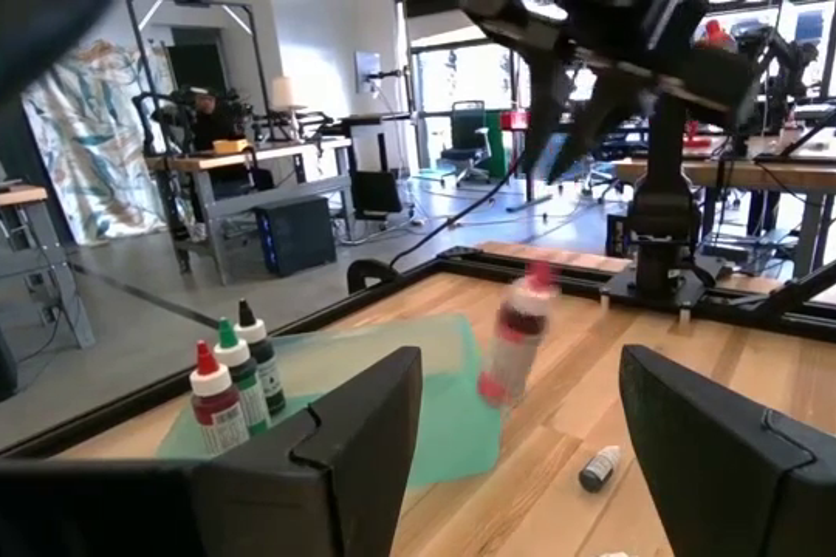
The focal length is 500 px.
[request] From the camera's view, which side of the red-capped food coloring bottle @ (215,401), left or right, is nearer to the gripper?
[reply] right
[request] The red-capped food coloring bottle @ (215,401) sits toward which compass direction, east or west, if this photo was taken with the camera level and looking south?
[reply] east
